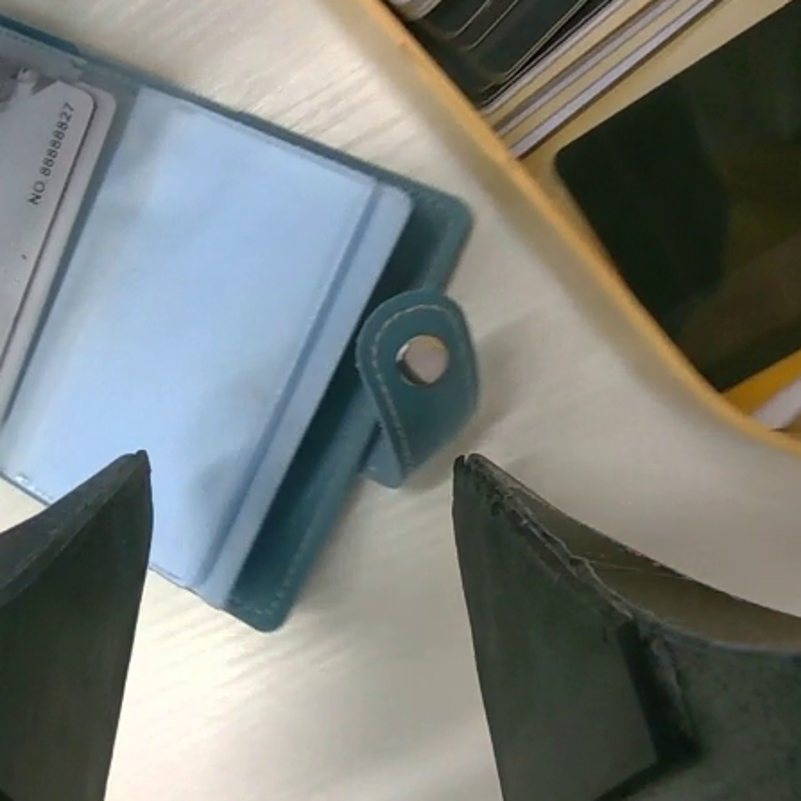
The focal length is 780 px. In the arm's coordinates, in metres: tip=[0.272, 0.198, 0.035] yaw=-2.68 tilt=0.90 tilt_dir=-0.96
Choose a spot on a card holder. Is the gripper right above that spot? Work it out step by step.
Card holder: at (235, 337)
Spot straight below the gripper: (317, 458)
Offset right in the image ≈ -0.017 m
Offset up in the image ≈ 0.026 m
Image right, in the arm's axes = (cos(yaw), sin(yaw)) = (cos(-2.68), sin(-2.68)) = (-0.895, -0.445)
Image up, in the arm's axes = (-sin(yaw), cos(yaw)) = (0.445, -0.895)
Move = offset right · image right + offset up · image up = -0.017 · (-0.895, -0.445) + 0.026 · (0.445, -0.895) = (0.027, -0.016) m
New position = tip + move = (0.272, 0.198) + (0.027, -0.016) = (0.299, 0.182) m
Distance to move = √(0.027² + (-0.016)²) = 0.031 m
Lined up (within 0.02 m)? 0.031 ≥ 0.02, so no
